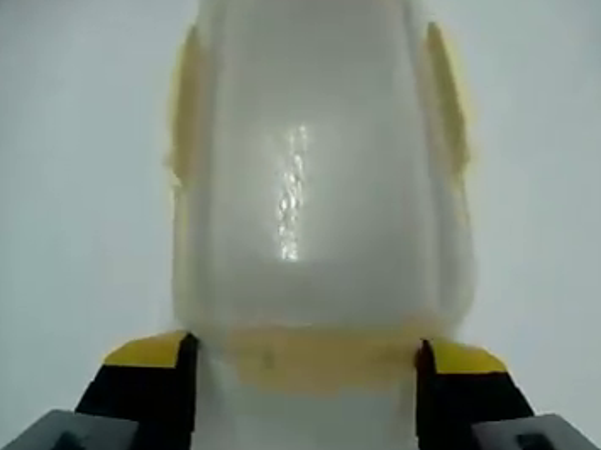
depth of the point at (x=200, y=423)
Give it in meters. Approx. 0.122 m.
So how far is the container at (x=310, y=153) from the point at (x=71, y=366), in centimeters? Approx. 14.1 cm.
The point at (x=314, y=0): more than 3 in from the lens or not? Yes.
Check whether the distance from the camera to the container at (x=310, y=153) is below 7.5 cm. No.
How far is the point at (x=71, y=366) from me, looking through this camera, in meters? Approx. 0.126 m.
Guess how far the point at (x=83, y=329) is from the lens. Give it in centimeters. Approx. 12.9 cm.
